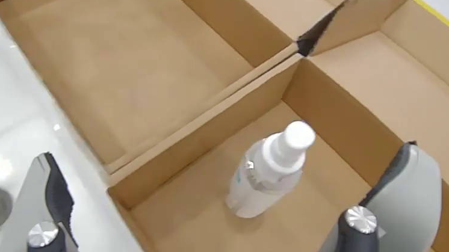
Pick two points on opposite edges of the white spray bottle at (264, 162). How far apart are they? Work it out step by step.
Physical size ≈ 3.9 cm
Opposite edges: (249, 147), (291, 189)
Apparent size = √((291 - 249)² + (189 - 147)²) = 59 px
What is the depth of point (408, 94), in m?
0.294
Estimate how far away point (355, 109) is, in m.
0.258
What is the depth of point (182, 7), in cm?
37.6
